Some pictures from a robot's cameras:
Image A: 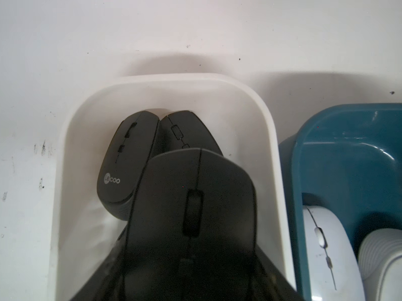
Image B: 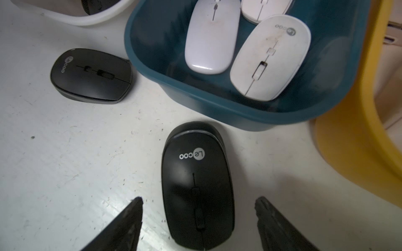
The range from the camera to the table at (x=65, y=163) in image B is 16 centimetres.
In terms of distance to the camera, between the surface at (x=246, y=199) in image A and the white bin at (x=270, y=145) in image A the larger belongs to the white bin at (x=270, y=145) in image A.
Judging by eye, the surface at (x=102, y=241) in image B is 6 centimetres from the camera.
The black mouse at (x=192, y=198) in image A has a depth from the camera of 7 centimetres.
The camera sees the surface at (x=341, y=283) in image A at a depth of 16 centimetres.
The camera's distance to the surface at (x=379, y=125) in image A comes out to 17 centimetres.
